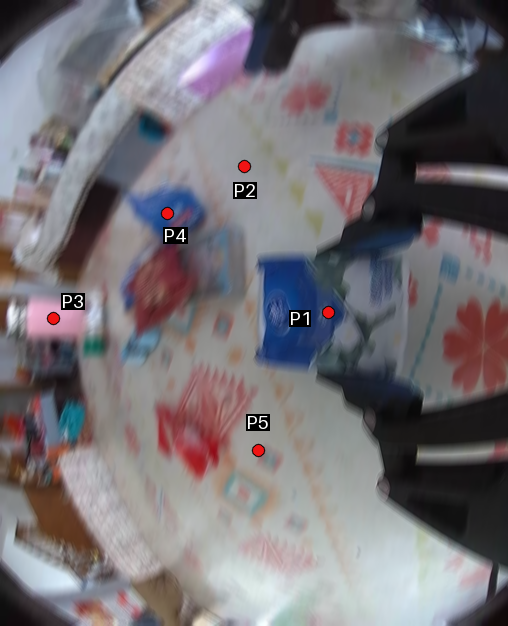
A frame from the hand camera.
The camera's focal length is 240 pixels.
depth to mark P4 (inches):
7
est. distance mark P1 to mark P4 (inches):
6
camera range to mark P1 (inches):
4
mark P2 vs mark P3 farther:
mark P3
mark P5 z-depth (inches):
7
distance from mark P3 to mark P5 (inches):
16
